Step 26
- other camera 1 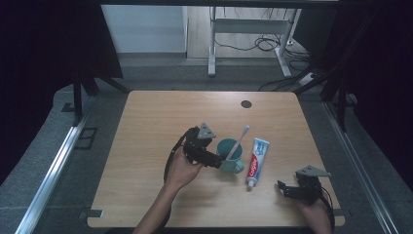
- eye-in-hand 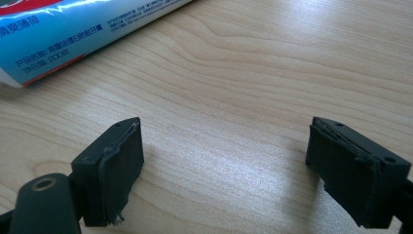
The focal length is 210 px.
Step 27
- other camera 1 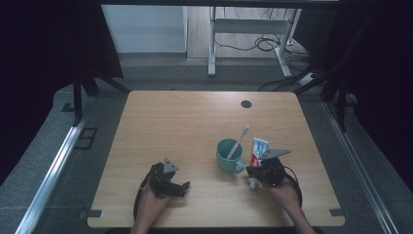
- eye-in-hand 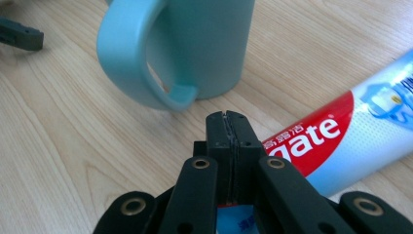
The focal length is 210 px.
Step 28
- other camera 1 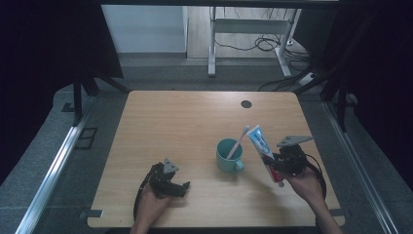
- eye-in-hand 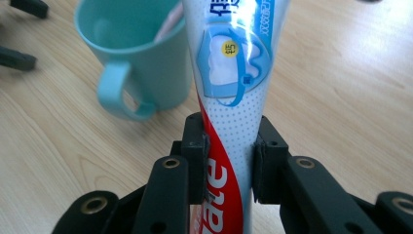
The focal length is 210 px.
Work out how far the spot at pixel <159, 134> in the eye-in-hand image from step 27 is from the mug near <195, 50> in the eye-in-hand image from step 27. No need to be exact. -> Best guess: 69 millimeters.
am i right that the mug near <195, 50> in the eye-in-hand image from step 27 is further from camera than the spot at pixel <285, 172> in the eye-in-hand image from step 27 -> yes
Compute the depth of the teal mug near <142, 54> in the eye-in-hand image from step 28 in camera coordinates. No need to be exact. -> Around 138 millimeters.
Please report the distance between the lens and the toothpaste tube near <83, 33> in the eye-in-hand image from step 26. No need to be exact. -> 118 millimeters or so.
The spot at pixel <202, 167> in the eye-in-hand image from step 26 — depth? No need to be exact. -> The camera is 103 millimeters from the spot at pixel <202, 167> in the eye-in-hand image from step 26.
